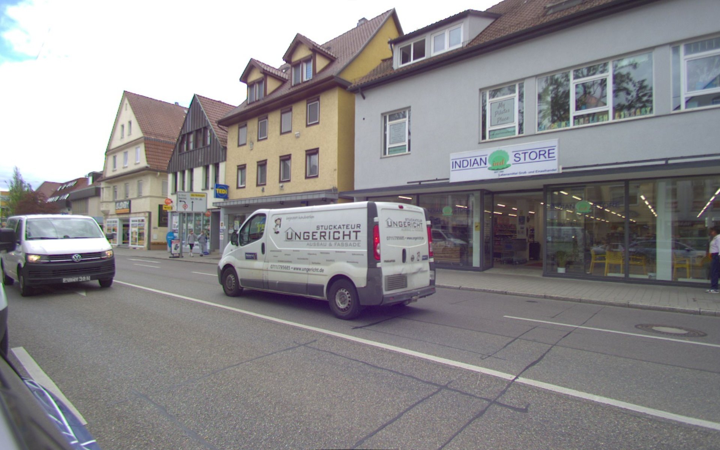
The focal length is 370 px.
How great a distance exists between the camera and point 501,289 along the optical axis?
9.78 m

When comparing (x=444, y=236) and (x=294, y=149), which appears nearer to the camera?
(x=444, y=236)

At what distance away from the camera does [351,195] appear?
55.5 feet

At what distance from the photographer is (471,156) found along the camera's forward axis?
12.8 m

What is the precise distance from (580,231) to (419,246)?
52.3 ft

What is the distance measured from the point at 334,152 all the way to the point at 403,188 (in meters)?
5.49

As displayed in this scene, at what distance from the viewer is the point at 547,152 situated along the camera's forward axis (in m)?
11.3

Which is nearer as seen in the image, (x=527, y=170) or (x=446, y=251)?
(x=446, y=251)

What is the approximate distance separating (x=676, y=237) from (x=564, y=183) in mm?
3156

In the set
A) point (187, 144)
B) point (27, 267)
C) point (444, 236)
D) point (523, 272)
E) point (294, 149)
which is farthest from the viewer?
point (187, 144)

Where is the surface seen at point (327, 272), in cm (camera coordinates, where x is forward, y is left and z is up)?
(639, 46, -82)

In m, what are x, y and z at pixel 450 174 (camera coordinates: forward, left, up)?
(14.35, -3.69, 1.83)

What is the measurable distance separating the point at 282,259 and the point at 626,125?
10.5 metres

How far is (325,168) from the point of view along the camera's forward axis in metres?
18.9

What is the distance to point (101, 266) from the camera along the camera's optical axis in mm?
10068

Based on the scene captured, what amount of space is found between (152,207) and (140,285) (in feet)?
87.4

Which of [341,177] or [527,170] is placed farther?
[341,177]

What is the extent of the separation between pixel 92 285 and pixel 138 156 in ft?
97.9

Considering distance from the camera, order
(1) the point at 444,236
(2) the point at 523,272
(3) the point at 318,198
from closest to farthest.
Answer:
(1) the point at 444,236 → (2) the point at 523,272 → (3) the point at 318,198

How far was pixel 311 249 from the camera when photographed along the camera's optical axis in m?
6.69

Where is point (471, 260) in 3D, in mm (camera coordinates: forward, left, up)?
(6344, -1982, -600)

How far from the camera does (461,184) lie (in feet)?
42.2

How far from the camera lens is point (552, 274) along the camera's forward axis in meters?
12.1
